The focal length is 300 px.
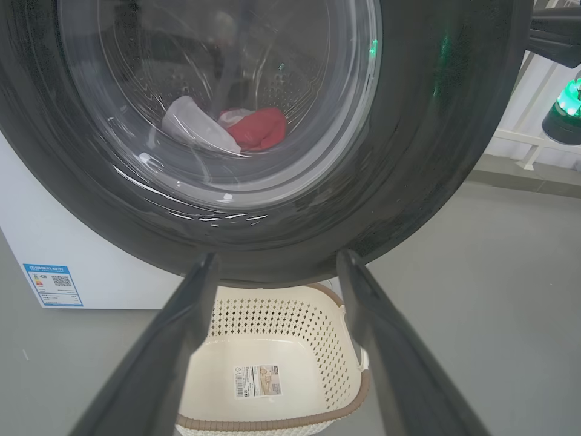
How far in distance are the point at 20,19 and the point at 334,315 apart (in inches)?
21.04

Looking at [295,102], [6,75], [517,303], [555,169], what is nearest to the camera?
[6,75]

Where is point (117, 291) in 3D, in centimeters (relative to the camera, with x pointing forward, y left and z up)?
(49.9, 30.1, -12.9)

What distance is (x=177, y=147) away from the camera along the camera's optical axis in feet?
1.363

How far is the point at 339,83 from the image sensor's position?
1.144 ft

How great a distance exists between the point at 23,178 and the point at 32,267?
0.576 ft

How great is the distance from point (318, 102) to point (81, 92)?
275mm

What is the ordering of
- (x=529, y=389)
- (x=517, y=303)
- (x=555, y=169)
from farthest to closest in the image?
(x=555, y=169), (x=517, y=303), (x=529, y=389)

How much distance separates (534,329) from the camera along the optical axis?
720 millimetres

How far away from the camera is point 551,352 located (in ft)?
2.203

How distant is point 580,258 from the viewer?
995 millimetres

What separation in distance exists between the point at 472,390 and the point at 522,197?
1042mm

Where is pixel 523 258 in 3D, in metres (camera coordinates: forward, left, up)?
(0.944, -0.734, -0.128)

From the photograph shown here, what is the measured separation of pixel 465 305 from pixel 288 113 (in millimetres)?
647

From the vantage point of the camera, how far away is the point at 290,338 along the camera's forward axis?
1.850ft

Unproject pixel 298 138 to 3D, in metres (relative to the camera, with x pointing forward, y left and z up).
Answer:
(0.409, -0.010, 0.110)

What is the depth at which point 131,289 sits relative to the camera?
502 millimetres

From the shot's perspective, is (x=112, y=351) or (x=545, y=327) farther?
(x=545, y=327)

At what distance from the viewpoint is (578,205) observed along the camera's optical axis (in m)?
1.297

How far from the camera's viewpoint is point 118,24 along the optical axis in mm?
316

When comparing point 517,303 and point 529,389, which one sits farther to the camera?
point 517,303

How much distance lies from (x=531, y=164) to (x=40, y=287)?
1.777 meters
